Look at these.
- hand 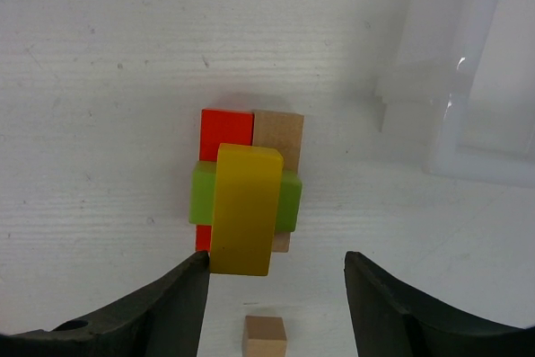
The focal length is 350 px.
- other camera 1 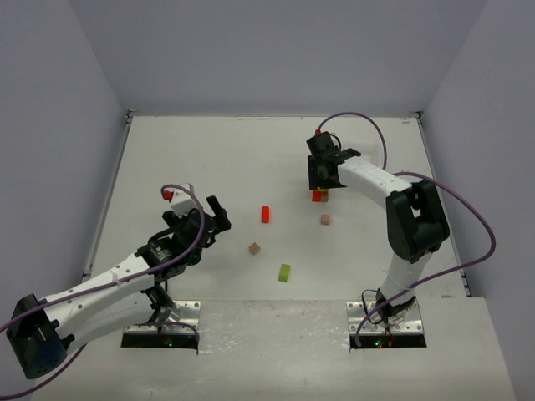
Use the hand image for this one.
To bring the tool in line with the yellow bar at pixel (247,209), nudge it left.
